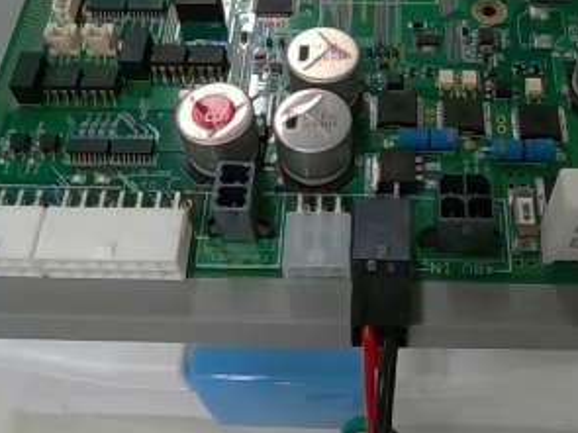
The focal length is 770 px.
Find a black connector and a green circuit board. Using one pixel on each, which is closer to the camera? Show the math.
Black connector: pixel (383, 287), depth ~ 15.6 cm
Green circuit board: pixel (500, 51), depth ~ 20.5 cm
Comparison: 15.6 < 20.5
Closer to the camera: black connector
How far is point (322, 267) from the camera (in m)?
0.162
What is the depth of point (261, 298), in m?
0.168
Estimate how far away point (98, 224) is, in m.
0.166
